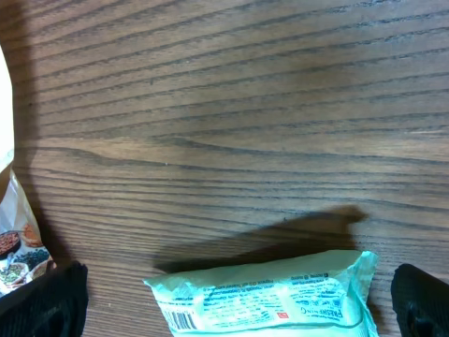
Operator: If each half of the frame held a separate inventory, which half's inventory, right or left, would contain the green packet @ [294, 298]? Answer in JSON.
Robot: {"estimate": "right"}
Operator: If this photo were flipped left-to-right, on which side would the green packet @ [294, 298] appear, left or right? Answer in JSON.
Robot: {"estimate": "left"}
